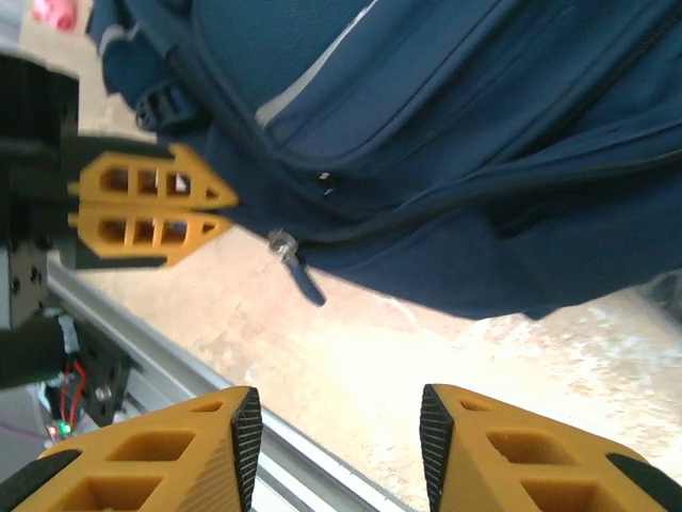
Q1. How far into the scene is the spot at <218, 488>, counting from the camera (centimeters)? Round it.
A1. 7 centimetres

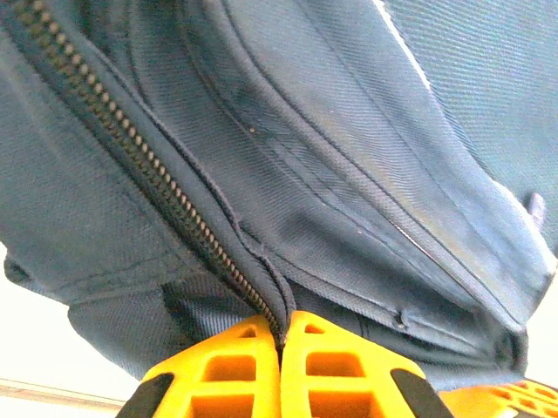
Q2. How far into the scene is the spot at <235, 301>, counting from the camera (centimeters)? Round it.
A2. 9 centimetres

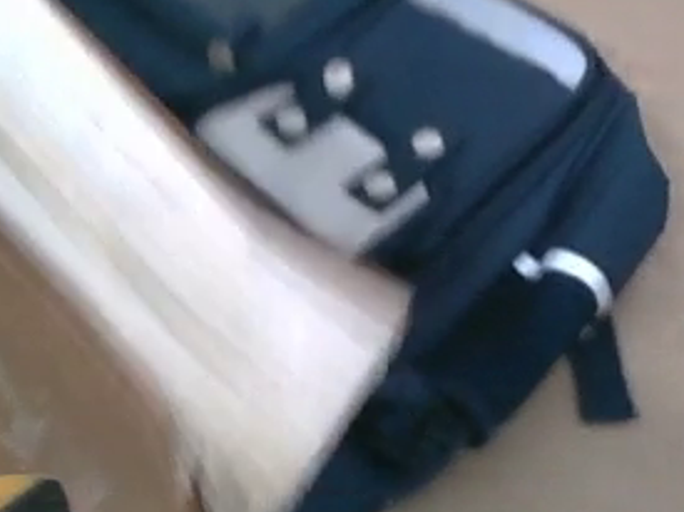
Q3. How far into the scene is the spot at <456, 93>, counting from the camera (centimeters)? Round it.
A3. 48 centimetres

